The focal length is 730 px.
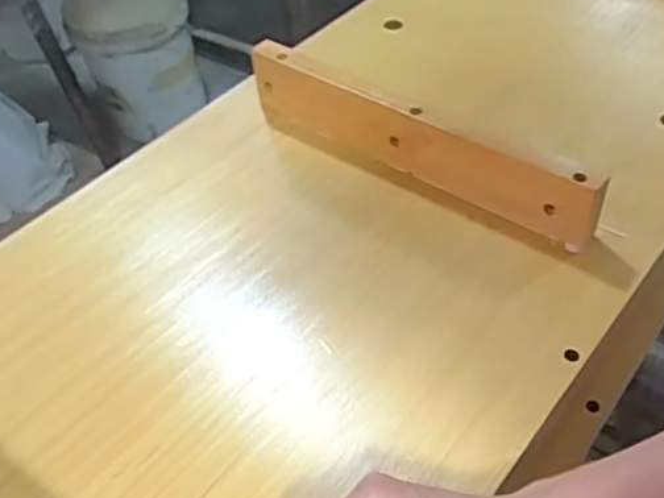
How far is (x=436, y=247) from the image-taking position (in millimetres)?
522

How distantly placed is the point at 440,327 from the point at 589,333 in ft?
0.31

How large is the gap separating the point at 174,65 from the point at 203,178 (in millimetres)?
1322

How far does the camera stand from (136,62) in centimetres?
179.4

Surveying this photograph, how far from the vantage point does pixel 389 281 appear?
506mm

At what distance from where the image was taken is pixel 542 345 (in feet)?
1.51

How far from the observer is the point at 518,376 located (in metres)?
0.45

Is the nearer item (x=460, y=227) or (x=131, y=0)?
(x=460, y=227)

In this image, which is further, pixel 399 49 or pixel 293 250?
pixel 399 49

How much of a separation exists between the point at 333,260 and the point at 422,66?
0.32 meters

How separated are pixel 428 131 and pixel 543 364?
190 millimetres

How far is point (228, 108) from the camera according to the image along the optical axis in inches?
25.21

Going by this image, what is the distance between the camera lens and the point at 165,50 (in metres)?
1.81

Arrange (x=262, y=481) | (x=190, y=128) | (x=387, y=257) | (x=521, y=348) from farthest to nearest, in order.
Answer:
(x=190, y=128)
(x=387, y=257)
(x=521, y=348)
(x=262, y=481)

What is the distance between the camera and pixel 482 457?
1.353ft

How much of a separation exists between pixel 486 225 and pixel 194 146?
250mm

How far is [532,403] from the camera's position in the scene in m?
0.43

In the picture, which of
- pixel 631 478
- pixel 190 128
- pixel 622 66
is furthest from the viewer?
pixel 622 66

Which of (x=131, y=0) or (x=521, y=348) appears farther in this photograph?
(x=131, y=0)

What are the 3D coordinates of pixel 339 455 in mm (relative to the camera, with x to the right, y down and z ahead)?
(4, 118, 414)

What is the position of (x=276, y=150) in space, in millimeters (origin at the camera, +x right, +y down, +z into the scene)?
(-45, -79, 603)

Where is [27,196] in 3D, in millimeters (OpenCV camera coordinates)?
(-667, -112, 1644)
